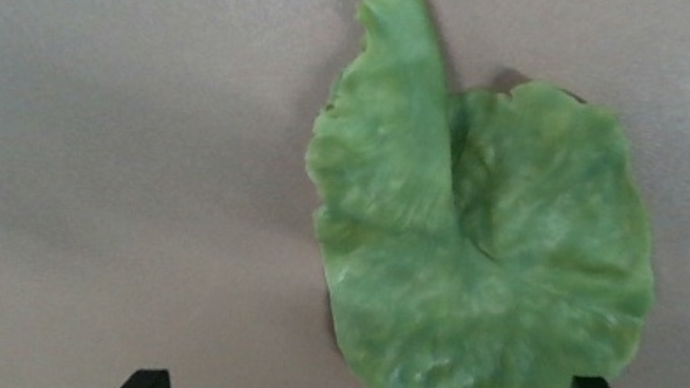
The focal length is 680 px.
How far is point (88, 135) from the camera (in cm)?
21.2
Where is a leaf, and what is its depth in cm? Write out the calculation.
Pixel: (484, 228)
Endpoints: (316, 215), (628, 154)
Span in pixels = √((628 - 316)² + (215 - 154)²) = 318 px
Physical span ≈ 9.6 cm
Depth = focal length · physical span / span in pixels = 680 · 9.6 / 318 = 20.5 cm
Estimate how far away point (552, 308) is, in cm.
21.6
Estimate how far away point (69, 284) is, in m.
0.223
